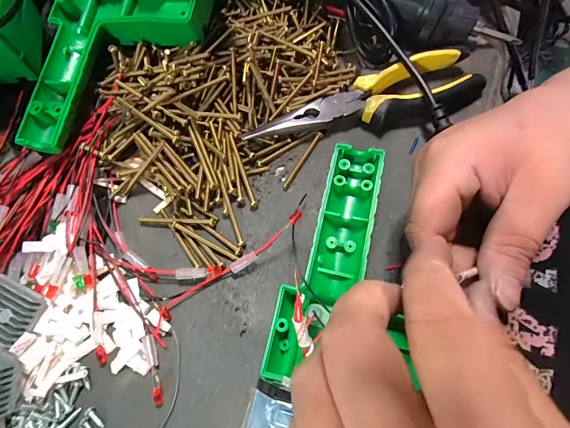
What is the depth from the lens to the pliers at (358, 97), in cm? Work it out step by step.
Opposite edges: (241, 137), (486, 79)
Actual span parallel to the image plane ≈ 19.4 cm
Span in the image = √((486 - 241)² + (137 - 79)²) = 252 px
Focal length ≈ 350 px
Distance = focal length · actual span / span in the image = 350 · 19.4 / 252 = 26.9 cm
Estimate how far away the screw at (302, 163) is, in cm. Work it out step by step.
Opposite edges: (321, 132), (283, 189)
Actual span parallel to the image plane ≈ 5.1 cm
Span in the image = √((321 - 283)² + (189 - 132)²) = 69 px
Distance = focal length · actual span / span in the image = 350 · 5.1 / 69 = 25.9 cm
